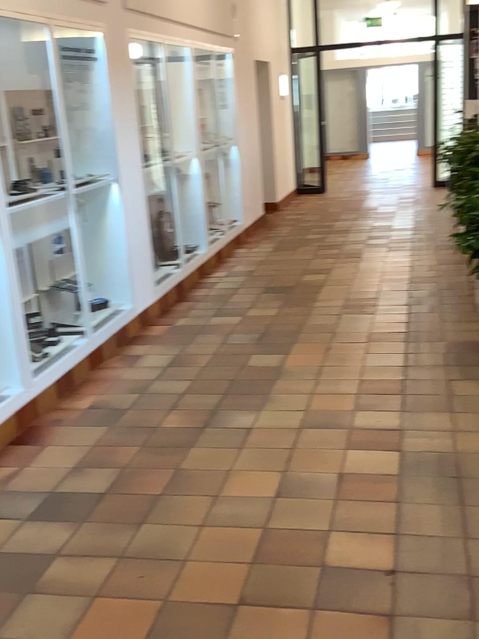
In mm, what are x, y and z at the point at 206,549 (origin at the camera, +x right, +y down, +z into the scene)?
(-126, 865, 3051)

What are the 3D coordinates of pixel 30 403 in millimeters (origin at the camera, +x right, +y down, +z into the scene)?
(-1186, 479, 4618)

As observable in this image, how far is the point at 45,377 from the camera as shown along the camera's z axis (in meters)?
4.78

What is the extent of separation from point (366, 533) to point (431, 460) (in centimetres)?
69

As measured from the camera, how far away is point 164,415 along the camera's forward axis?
14.5 ft

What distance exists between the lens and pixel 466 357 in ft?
15.9

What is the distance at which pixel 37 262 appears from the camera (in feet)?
16.0

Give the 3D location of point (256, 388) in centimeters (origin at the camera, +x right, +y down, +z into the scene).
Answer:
(9, 40, 469)

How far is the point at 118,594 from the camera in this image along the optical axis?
2.80 metres

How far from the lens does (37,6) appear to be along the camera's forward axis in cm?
450

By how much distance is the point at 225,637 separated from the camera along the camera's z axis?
2.53 m

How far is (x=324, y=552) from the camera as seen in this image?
296 cm

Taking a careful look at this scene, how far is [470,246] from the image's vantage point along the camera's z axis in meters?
4.73
